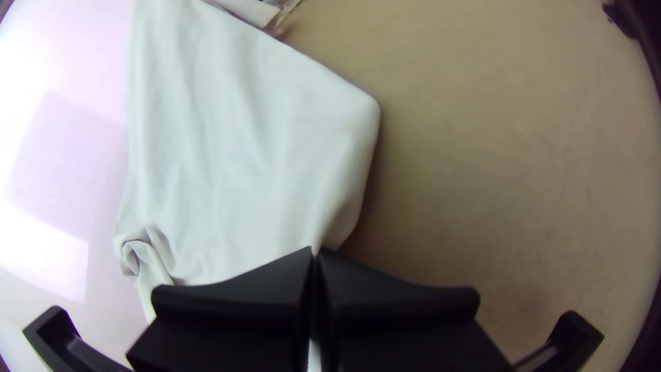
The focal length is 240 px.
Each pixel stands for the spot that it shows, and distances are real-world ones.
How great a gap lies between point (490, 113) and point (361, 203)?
0.323ft

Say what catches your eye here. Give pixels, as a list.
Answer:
- t-shirt (255, 138)

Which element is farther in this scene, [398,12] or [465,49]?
[398,12]

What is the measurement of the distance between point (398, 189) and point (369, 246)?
37mm

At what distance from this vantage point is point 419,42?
153 mm

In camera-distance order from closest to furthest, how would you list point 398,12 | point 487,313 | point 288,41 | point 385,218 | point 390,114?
point 487,313 < point 385,218 < point 390,114 < point 398,12 < point 288,41

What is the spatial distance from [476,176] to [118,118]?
72.3 centimetres

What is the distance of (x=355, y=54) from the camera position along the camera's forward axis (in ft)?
0.655

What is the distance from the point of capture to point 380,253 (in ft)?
0.409

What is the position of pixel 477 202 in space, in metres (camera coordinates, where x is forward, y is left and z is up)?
(0.098, -0.081, -0.006)

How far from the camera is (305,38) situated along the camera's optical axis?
0.287 metres

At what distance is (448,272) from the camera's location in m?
0.096

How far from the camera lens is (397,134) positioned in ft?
0.469

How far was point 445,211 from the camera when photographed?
10.8 centimetres

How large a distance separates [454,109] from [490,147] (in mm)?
35

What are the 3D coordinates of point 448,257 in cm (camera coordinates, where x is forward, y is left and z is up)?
(9.9, -6.5, -3.3)

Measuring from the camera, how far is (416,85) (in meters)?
0.144

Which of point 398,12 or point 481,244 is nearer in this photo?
point 481,244
